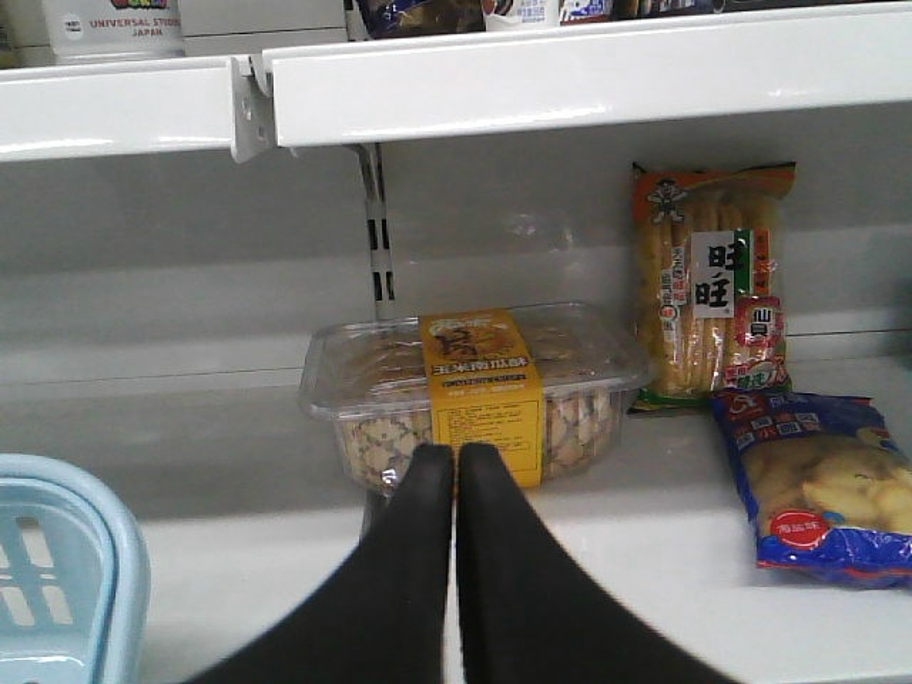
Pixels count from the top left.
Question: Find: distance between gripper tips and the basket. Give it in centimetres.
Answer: Approx. 24.9 centimetres.

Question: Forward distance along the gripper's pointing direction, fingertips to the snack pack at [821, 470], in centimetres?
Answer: Approx. 26.2 centimetres.

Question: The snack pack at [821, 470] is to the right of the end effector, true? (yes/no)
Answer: Yes.

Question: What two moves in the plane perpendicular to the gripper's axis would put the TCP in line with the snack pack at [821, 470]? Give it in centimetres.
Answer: Right 22.0 centimetres, then down 16.5 centimetres.

